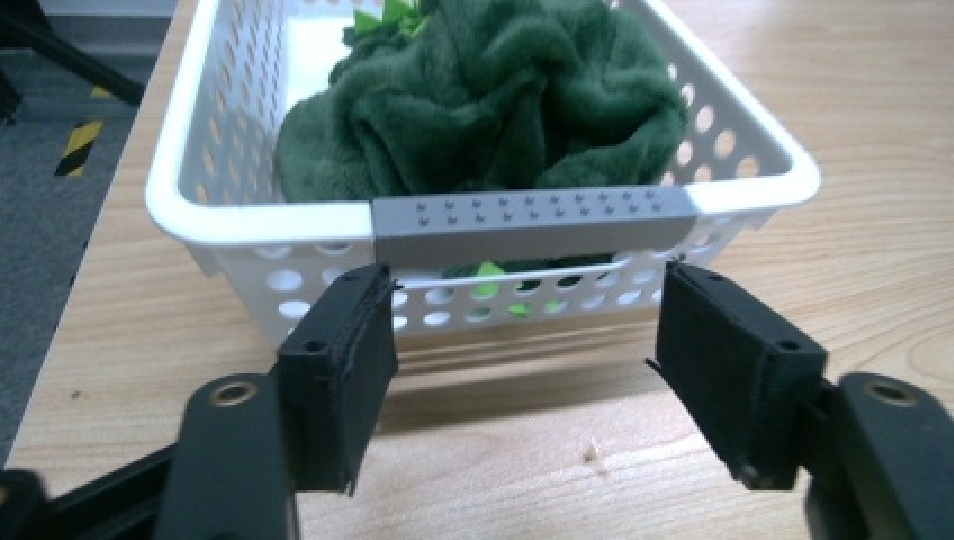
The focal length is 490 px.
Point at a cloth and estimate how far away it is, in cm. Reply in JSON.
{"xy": [520, 100], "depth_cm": 15.8}
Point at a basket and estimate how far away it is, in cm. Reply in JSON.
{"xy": [280, 246], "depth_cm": 10.3}
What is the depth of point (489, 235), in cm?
11.3
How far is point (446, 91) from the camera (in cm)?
15.3
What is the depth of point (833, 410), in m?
0.07
